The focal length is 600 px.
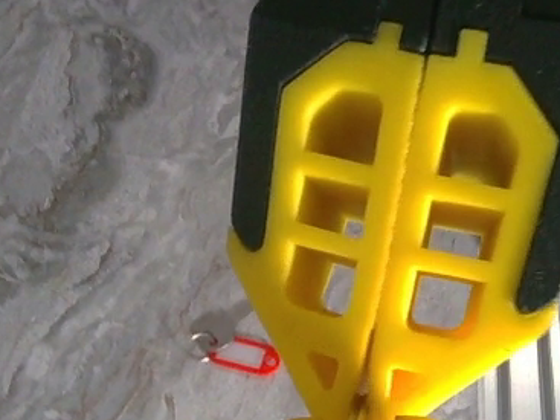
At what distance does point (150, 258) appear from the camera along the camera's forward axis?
17.35 inches

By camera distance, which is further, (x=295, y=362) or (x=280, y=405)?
(x=280, y=405)

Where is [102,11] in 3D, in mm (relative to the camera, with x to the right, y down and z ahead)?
(-165, -187, 591)

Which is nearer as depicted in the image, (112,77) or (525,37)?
(525,37)

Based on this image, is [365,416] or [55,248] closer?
[365,416]

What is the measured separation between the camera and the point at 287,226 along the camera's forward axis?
9.0 cm

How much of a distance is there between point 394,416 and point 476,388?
32.3cm

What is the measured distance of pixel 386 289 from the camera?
8.7 centimetres

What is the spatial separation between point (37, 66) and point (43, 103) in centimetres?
4.6

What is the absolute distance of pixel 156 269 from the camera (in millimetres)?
436

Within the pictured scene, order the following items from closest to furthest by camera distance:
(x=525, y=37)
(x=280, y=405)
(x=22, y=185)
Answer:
(x=525, y=37) → (x=280, y=405) → (x=22, y=185)

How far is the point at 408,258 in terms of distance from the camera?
0.279 ft

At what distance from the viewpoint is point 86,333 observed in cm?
41.0

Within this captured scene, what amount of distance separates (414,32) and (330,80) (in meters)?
0.013

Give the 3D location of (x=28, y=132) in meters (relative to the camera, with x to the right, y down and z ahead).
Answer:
(-0.201, -0.062, 0.507)

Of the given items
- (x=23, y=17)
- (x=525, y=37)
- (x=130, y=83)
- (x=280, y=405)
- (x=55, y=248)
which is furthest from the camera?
(x=23, y=17)

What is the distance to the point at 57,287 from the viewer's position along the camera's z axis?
1.406 feet

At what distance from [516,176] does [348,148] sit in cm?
2.7

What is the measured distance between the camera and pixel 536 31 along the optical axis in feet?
0.246

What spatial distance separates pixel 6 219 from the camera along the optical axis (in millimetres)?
461

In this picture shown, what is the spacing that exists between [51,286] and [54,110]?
0.165m

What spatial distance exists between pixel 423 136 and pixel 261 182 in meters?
0.025

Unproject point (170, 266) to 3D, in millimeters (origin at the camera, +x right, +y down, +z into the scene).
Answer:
(-77, 40, 436)
